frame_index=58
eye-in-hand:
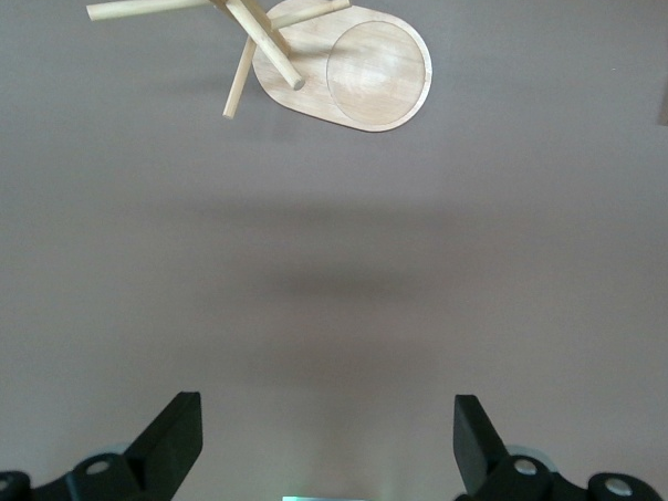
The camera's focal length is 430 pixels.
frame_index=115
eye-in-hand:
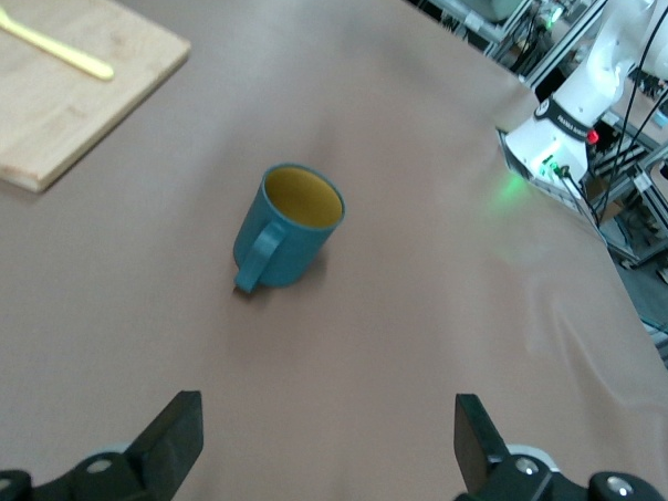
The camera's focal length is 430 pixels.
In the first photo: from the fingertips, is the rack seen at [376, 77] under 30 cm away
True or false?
False.
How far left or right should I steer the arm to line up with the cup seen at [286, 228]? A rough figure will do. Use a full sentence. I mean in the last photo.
To be in line with the cup seen at [286, 228], the fingertips should slide 5 cm to the left.
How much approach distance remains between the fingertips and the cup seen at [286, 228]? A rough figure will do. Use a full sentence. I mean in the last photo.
The along-axis distance from the fingertips to the cup seen at [286, 228] works out to 20 cm.
